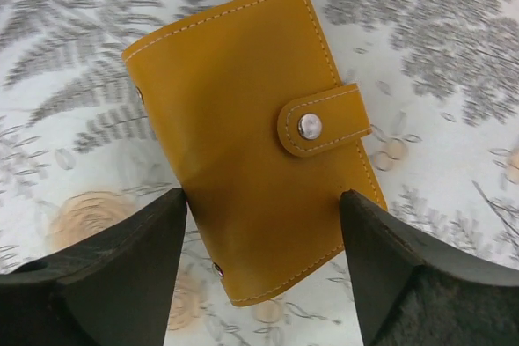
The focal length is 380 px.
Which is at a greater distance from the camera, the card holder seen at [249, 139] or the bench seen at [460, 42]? The bench
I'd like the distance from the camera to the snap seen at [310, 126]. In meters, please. 0.138 m
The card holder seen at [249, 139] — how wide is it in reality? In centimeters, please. 7.6 cm
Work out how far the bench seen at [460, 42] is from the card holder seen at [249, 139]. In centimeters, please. 10.8 cm
